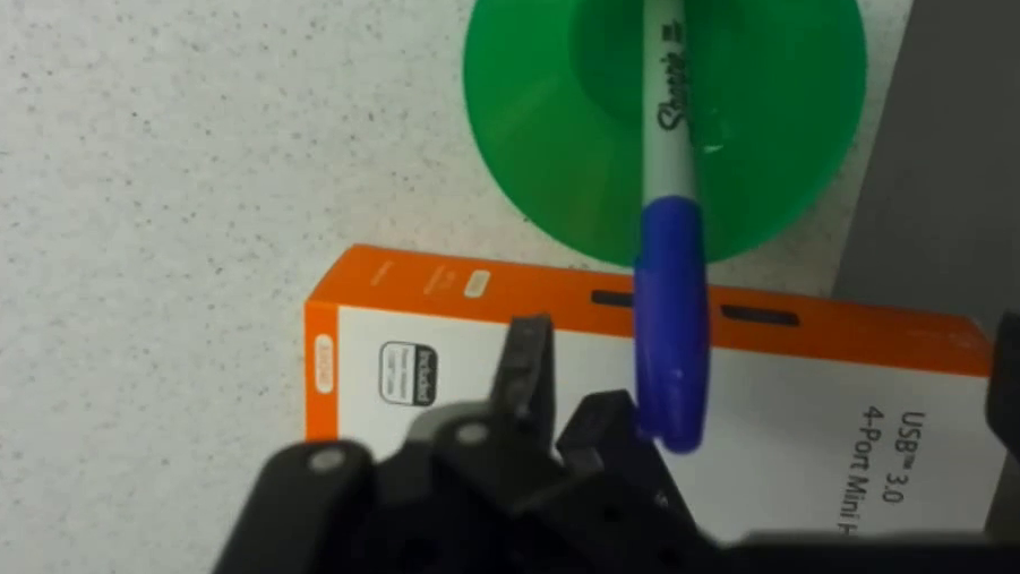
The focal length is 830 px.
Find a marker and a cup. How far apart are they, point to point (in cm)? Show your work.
Marker: pixel (669, 287), depth ~ 15.7 cm
Cup: pixel (524, 59), depth ~ 16.5 cm
Difference across the image ~ 5.3 cm
Depth difference = 16.5 - 15.7 = 0.8 cm
Total distance = sqrt(difference across the image**2 + depth difference**2) = sqrt(5.3**2 + 0.8**2) = 5.4 cm
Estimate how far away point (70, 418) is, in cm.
29.1
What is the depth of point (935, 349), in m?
0.241
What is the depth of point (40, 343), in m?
0.281
